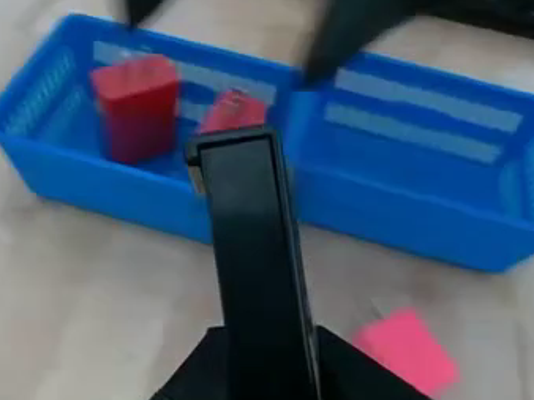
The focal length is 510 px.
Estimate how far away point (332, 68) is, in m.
0.131
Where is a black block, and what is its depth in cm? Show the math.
Position in the image: (251, 282)
Edge pixels: (228, 330), (311, 320)
Apparent size = sqrt((311 - 228)**2 + (330 - 320)**2) = 84 px
Real size ~ 1.4 cm
Depth = focal length * real size / apparent size = 510 * 1.4 / 84 = 8.5 cm
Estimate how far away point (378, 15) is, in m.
0.133
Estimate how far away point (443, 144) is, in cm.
34.1
